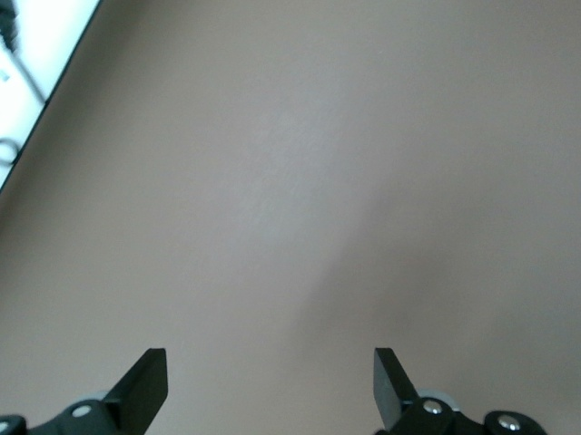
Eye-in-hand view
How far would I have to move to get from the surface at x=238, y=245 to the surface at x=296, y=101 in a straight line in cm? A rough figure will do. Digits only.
21

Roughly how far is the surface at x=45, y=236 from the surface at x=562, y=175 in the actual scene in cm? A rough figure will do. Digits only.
70

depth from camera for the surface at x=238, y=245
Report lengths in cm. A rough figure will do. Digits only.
48

